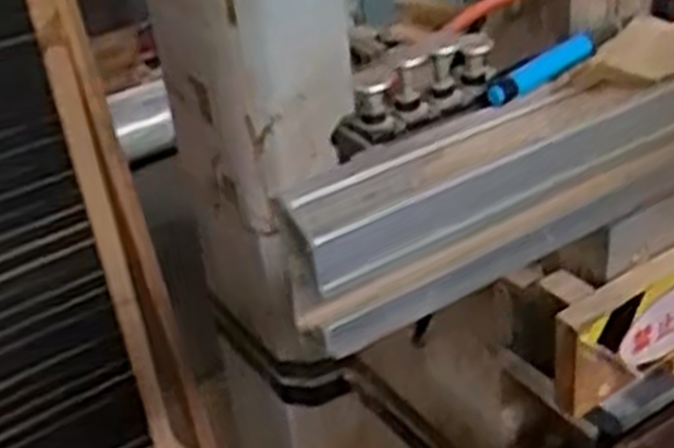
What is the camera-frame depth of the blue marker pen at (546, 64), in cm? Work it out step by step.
Edge pixels: (485, 101), (593, 40)
Actual size parallel to the image plane: about 6.4 cm
Size in pixels = sqrt((593 - 485)^2 + (101 - 40)^2) = 124 px
Focal length: about 1040 px
Depth = focal length * actual size / size in pixels = 1040 * 6.4 / 124 = 53.7 cm
